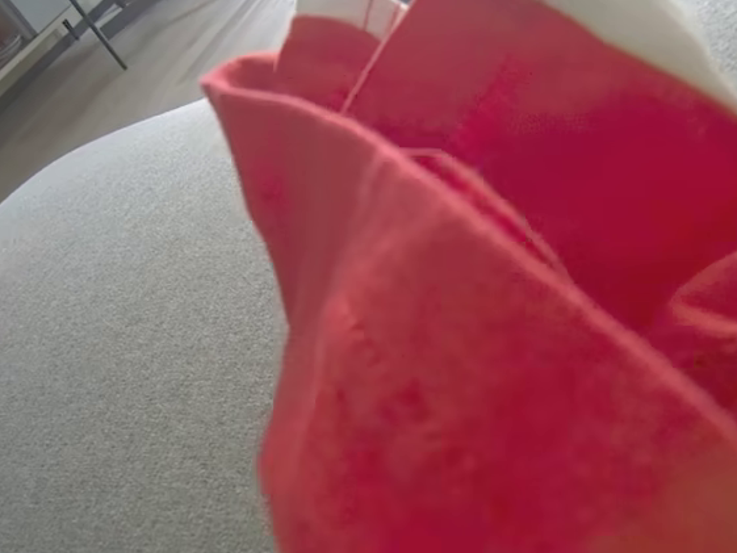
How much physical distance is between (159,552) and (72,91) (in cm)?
247.4

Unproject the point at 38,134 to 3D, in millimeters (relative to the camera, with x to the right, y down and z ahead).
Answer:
(-1013, -434, 2190)

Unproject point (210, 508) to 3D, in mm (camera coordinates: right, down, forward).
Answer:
(-44, 66, 186)

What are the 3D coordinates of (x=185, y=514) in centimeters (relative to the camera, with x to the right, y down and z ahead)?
(-5.2, 6.8, 18.9)

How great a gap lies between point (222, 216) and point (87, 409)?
10.0 centimetres

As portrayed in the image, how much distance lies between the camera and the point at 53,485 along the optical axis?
0.750ft

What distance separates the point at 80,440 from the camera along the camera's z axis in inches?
9.34

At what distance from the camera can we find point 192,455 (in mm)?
204

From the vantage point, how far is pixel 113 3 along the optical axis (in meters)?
2.825

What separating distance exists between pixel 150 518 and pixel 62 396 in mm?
90

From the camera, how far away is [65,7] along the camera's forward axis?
8.295ft

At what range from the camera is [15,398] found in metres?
0.280

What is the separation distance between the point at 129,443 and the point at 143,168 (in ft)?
0.734

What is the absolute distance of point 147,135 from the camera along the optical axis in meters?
0.464

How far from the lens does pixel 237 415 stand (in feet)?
0.675

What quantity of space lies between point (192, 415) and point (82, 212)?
0.758 feet

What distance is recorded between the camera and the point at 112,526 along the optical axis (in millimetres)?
202
